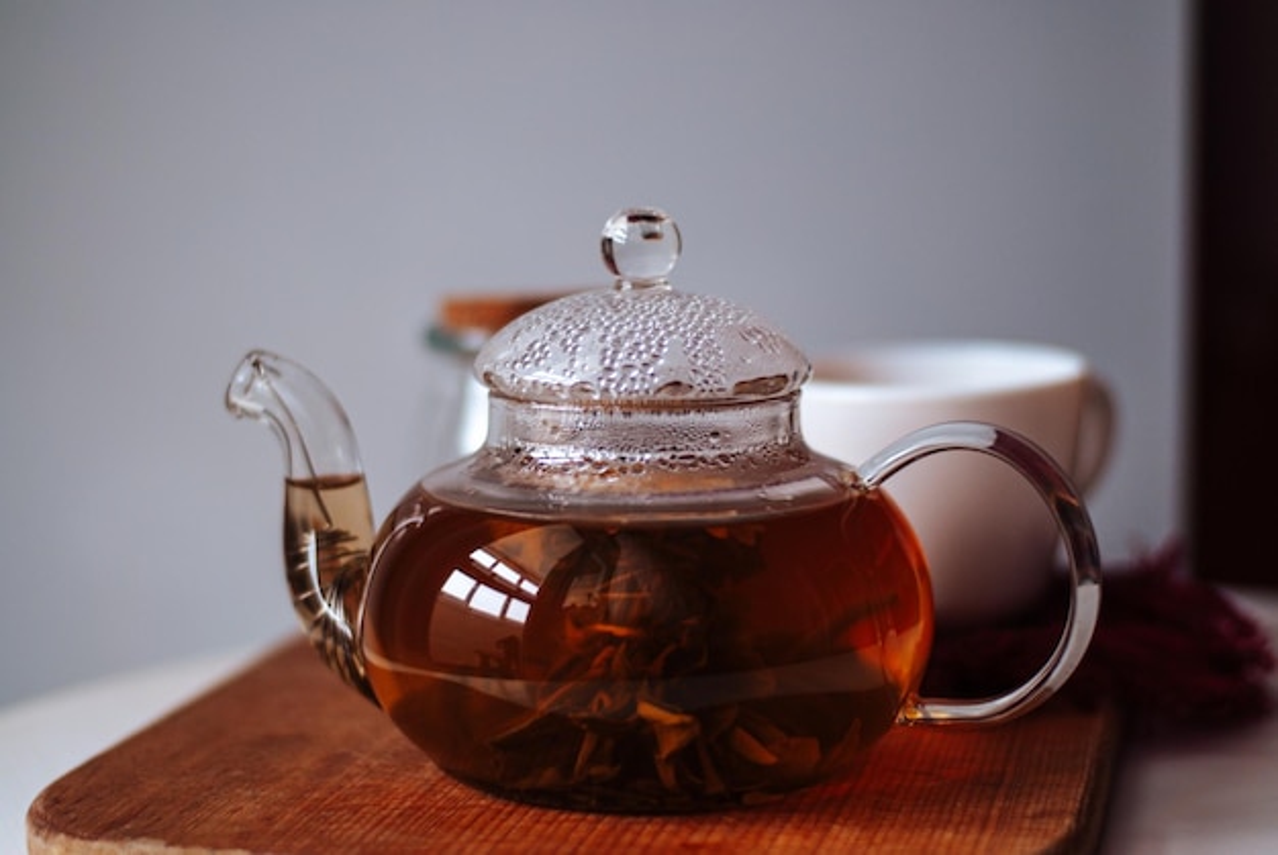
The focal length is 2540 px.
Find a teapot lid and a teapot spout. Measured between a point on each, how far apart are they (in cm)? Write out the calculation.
Teapot lid: at (640, 335), depth ≈ 55.6 cm
Teapot spout: at (317, 503), depth ≈ 61.5 cm
Offset in the image plane ≈ 8.7 cm
Depth offset = 61.5 - 55.6 = 5.9 cm
Straight-line distance = √(offset in the image plane² + depth offset²) = √(8.7² + 5.9²) = 10.5 cm
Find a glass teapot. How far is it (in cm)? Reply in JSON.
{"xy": [637, 558], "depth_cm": 52.9}
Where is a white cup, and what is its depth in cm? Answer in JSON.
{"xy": [968, 488], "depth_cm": 67.2}
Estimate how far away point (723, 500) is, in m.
0.541
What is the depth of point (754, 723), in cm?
53.7
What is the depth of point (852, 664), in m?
0.545
